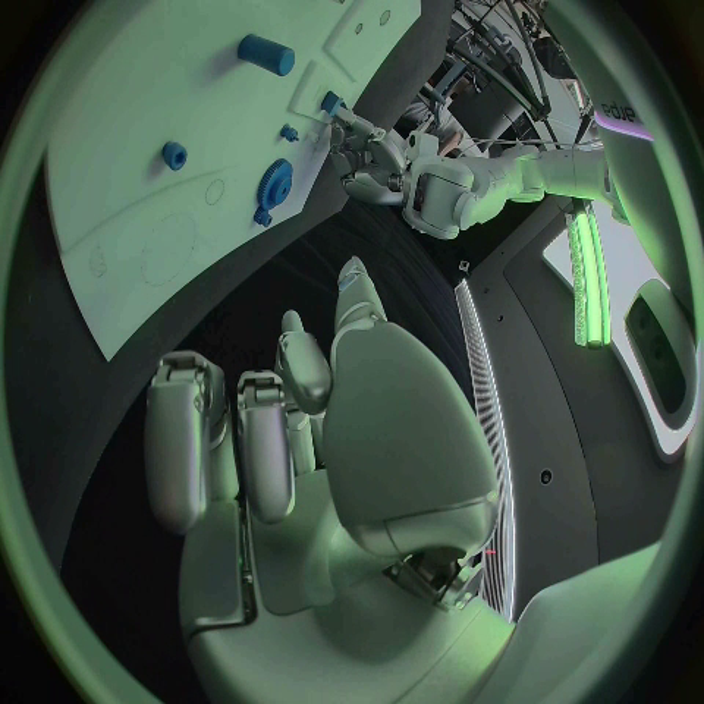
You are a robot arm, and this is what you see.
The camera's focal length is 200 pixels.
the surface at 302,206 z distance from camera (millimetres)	373
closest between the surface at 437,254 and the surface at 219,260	surface at 219,260
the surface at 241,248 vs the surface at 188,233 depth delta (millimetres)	134
